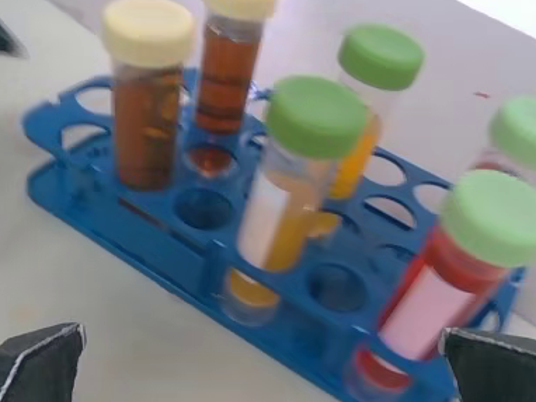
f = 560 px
1. If this photo were printed on thin paper and viewed through the back against a light, would the green cap at pixel [317, 119] appear to the right or left of the cream cap at pixel [149, 30]?
a) left b) right
a)
2. Which side of the frame, left or right, is free of the cream cap at pixel [149, 30]?
a) right b) left
a)
3. Sliding a ruler held flat across the picture from its top edge downward, which of the green cap at pixel [317, 119] or the cream cap at pixel [149, 30] does the ruler reach first?
a) the green cap b) the cream cap
b)
